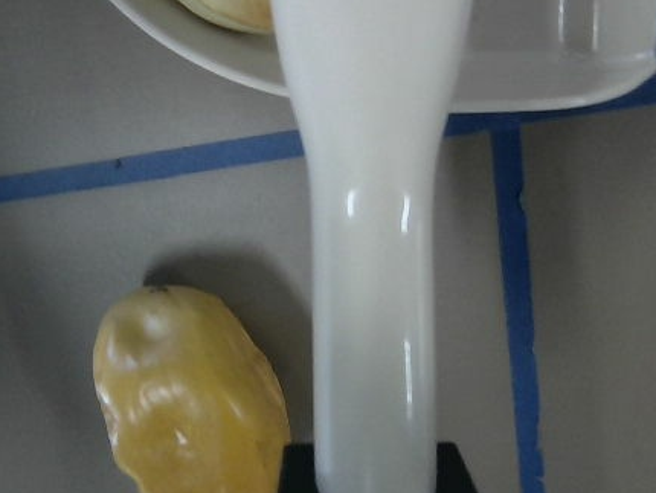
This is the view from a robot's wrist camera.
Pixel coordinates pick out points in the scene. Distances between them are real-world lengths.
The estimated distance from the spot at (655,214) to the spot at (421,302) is 16 cm.
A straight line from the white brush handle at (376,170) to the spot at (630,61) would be 15 cm long.
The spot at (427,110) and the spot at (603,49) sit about 14 cm from each other.
